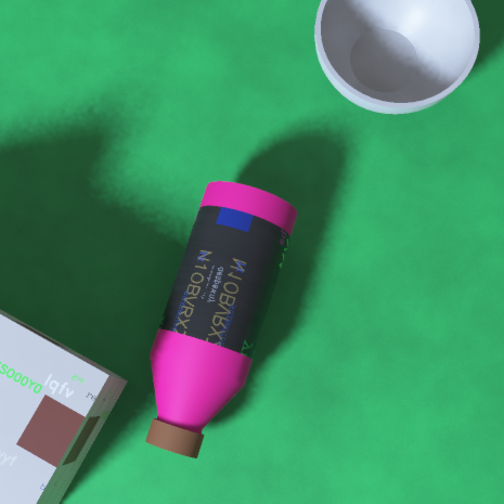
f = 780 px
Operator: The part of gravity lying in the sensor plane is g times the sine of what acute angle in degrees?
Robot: 12 degrees.
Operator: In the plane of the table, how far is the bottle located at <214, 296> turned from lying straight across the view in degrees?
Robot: 73 degrees.
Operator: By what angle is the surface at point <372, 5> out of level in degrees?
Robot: 45 degrees.
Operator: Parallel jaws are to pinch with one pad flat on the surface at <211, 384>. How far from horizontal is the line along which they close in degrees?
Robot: 53 degrees.
